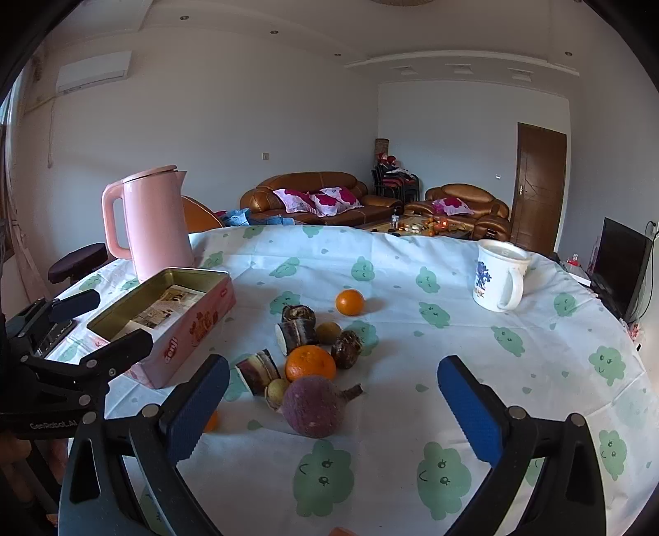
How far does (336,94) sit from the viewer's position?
3185 mm

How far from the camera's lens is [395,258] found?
0.471 m

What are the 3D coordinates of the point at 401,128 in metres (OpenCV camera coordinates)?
(1.264, -2.851, 3.898)

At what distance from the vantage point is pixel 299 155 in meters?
3.108

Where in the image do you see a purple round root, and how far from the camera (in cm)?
(315, 406), 16.4 cm

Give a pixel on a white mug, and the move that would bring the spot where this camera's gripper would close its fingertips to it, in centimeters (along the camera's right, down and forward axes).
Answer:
(498, 280), offset (25.2, -4.1, 19.6)

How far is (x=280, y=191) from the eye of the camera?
2.601 metres

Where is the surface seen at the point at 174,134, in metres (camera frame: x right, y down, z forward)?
(-1.590, -1.501, 1.832)

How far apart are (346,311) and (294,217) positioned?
2037mm

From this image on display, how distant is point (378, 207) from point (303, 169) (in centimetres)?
117.4

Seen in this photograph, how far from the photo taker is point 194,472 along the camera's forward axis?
135 mm

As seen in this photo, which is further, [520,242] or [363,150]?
[363,150]

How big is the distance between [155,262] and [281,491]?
0.454 metres

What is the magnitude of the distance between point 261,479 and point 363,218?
9.651ft

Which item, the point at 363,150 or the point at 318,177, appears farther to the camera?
the point at 363,150

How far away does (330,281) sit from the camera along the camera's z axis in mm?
438

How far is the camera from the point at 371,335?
0.304 meters

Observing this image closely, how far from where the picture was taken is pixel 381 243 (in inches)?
19.26

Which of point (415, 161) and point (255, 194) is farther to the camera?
point (415, 161)
